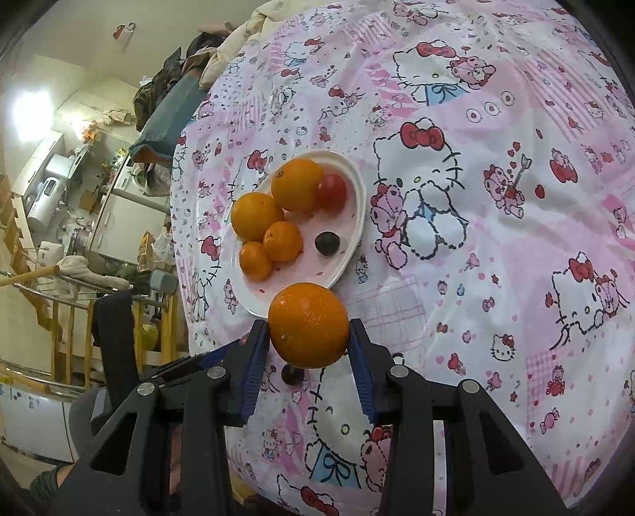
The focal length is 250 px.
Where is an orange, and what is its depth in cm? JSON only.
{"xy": [307, 318], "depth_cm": 10.7}
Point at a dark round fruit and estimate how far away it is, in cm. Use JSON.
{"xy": [327, 242], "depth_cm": 22.9}
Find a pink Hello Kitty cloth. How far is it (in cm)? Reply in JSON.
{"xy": [486, 122], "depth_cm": 14.4}
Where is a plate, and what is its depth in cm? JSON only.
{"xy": [312, 267], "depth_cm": 25.0}
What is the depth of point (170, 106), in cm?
50.4
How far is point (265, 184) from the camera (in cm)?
31.6
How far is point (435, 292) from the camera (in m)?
0.16
